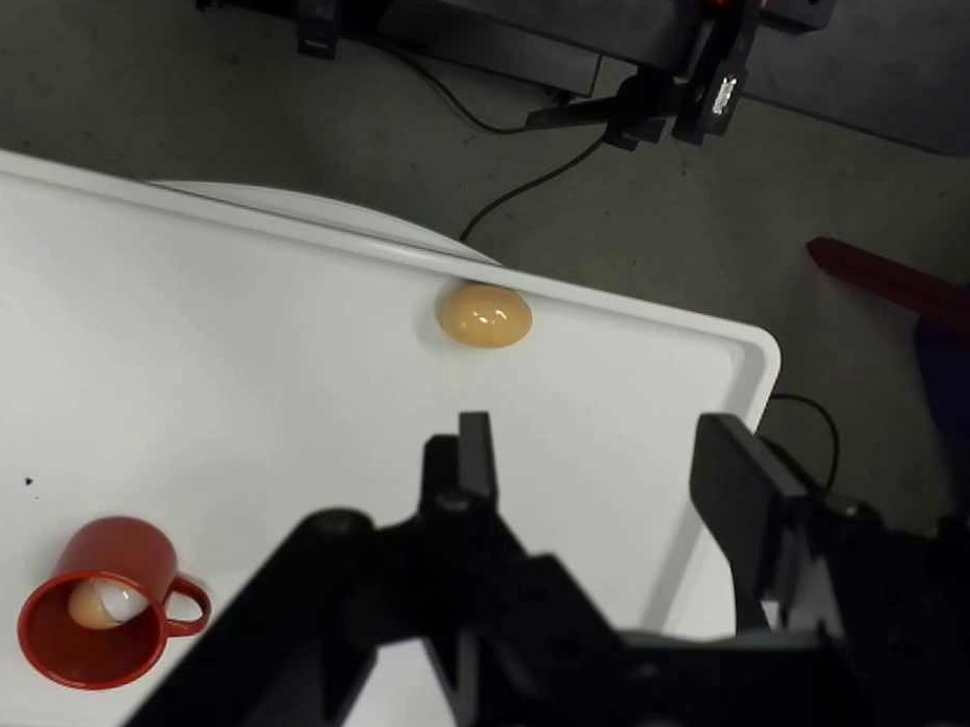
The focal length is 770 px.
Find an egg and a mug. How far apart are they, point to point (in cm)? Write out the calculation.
Egg: pixel (486, 313), depth ≈ 53.5 cm
Mug: pixel (121, 552), depth ≈ 54.5 cm
Offset across the image ≈ 30.7 cm
Depth offset = 54.5 - 53.5 = 1.0 cm
Straight-line distance = sqrt(offset across the image^2 + depth offset^2) = sqrt(30.7^2 + 1.0^2) = 30.7 cm
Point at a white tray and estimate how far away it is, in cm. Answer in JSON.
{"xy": [163, 350], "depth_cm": 54.8}
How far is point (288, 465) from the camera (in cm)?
59.3
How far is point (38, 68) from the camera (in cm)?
121.7
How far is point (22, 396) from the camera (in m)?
0.545
